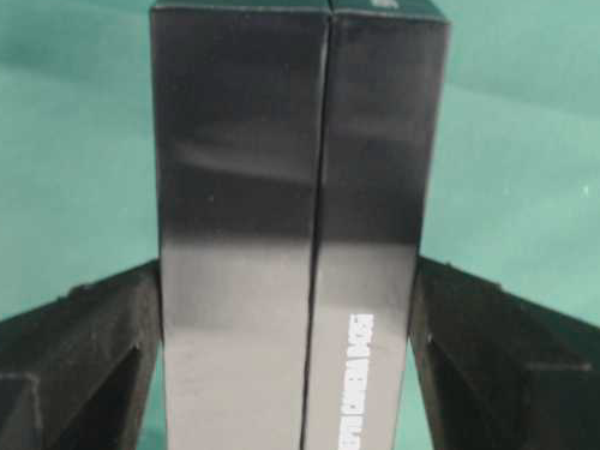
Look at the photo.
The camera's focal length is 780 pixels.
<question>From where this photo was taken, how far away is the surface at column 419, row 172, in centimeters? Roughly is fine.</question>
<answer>Around 13 cm</answer>
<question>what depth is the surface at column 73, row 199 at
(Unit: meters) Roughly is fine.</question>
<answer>Around 0.34 m</answer>
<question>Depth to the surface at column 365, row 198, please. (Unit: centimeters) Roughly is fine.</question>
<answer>Around 13 cm</answer>
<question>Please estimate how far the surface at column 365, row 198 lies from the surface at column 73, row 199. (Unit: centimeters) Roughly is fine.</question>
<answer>Around 24 cm</answer>
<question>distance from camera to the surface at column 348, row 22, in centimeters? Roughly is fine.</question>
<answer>Around 11 cm</answer>
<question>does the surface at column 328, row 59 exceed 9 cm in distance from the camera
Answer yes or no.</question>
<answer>Yes</answer>
